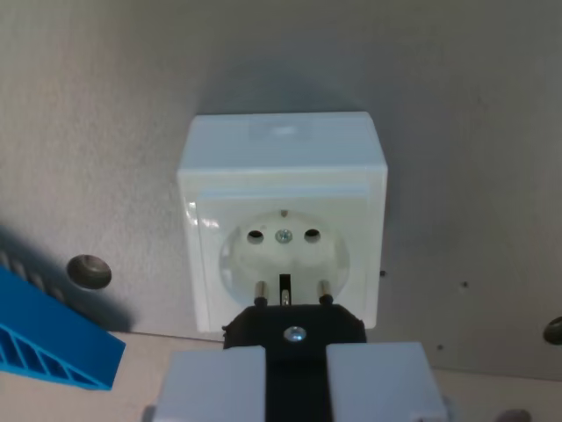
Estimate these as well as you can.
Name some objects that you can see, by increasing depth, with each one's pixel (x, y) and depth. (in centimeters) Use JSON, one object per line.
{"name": "white power socket", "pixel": [302, 196], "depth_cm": 15.1}
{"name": "blue plastic part", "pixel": [41, 338], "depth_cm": 20.7}

